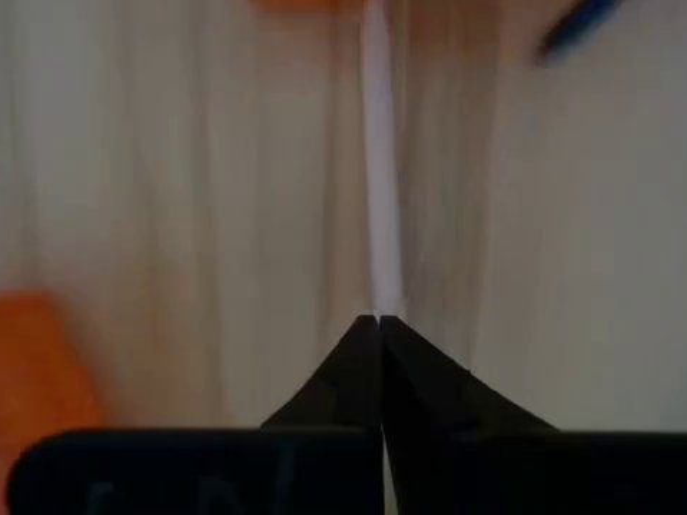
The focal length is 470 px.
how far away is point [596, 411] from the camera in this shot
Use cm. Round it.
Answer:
approx. 16 centimetres
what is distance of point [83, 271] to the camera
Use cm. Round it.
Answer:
approx. 15 centimetres
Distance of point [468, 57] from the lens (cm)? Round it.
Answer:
approx. 14 centimetres
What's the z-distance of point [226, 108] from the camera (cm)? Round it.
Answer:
approx. 14 centimetres
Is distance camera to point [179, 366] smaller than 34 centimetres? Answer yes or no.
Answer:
yes
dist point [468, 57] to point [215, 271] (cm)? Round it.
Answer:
approx. 10 centimetres
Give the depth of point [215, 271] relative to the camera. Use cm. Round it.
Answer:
approx. 15 centimetres
